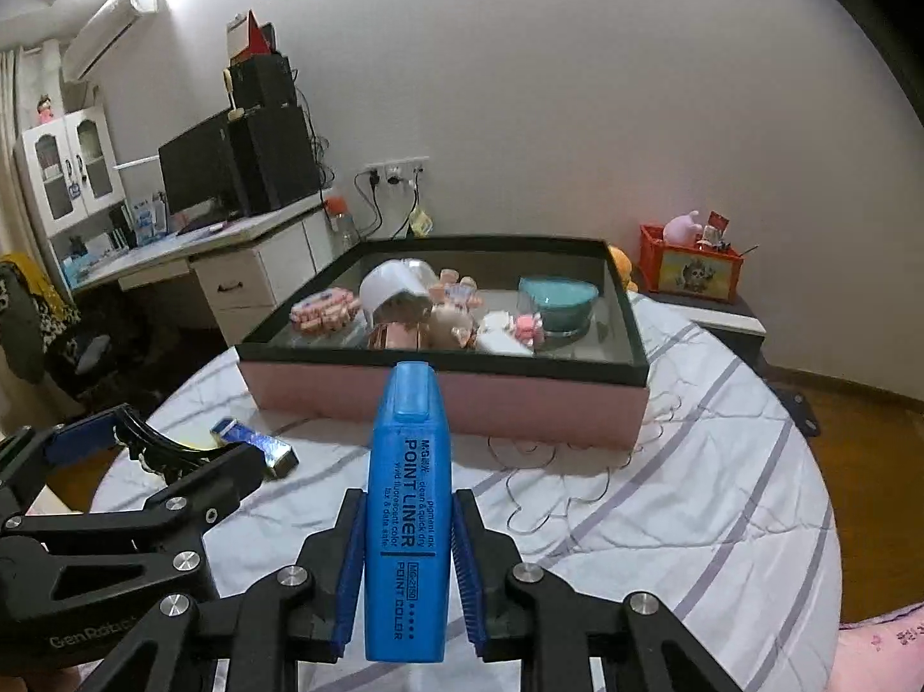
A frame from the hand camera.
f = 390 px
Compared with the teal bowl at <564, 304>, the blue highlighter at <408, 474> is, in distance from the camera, closer.
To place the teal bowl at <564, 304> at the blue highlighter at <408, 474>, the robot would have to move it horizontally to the left in the image.
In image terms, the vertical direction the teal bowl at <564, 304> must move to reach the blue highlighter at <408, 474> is down.
